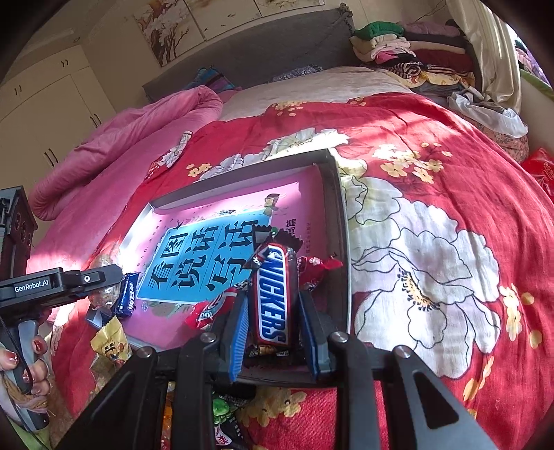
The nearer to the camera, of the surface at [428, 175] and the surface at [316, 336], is the surface at [316, 336].
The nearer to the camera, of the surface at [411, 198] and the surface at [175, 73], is the surface at [411, 198].
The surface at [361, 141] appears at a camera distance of 268 mm.
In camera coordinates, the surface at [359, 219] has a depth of 173 mm.
